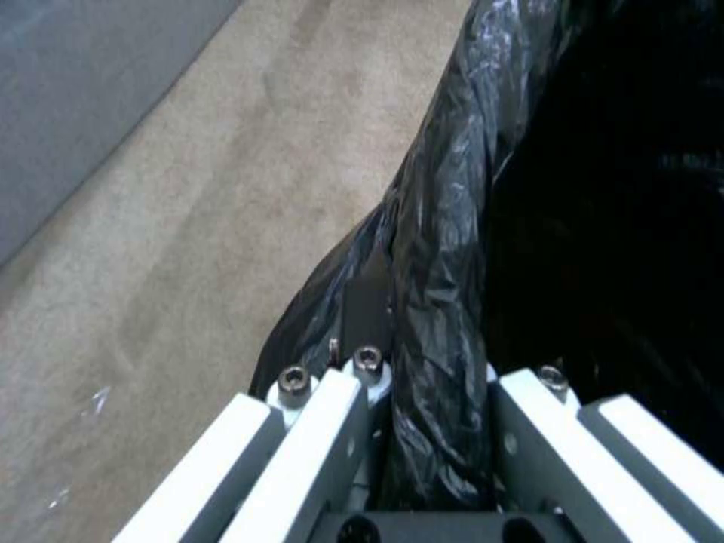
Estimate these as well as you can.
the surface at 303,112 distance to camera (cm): 66.8
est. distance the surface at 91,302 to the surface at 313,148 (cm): 36.0
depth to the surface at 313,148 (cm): 63.1
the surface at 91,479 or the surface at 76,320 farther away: surface at 76,320
